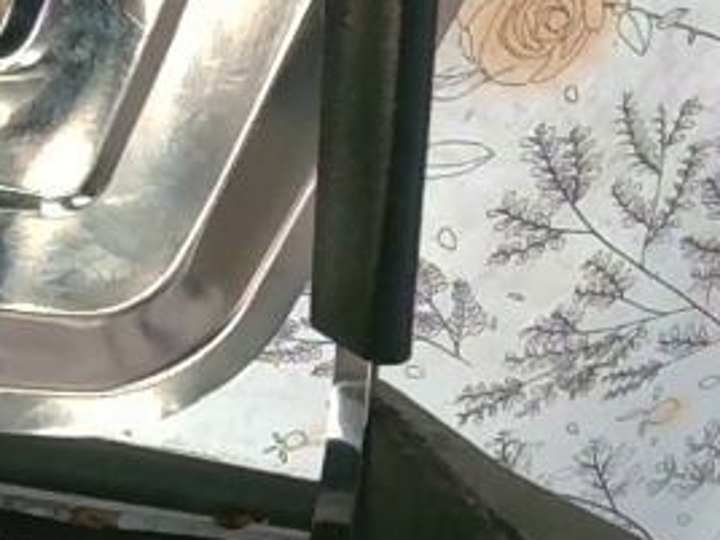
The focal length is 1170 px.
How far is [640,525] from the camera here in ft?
1.166

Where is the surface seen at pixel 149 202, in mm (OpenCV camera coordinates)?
(-37, -12, 202)

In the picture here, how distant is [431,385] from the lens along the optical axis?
0.891 ft

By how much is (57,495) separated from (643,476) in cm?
16.8

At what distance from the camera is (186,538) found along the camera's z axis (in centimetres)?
27.3

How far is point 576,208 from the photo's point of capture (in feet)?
0.836

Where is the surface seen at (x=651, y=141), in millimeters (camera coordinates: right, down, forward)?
(57, -26, 253)

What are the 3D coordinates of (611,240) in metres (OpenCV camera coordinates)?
(0.052, -0.006, 0.267)

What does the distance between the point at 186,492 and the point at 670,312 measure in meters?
0.122

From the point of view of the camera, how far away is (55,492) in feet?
0.801

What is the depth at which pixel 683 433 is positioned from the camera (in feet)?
1.092

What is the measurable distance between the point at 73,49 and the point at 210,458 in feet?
0.357

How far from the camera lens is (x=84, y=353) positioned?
211mm

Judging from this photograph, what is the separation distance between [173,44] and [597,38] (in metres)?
0.085

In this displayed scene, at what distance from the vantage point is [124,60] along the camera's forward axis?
0.597ft

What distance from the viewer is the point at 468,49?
215mm

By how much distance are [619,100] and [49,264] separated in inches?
4.56

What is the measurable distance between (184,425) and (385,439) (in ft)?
0.408
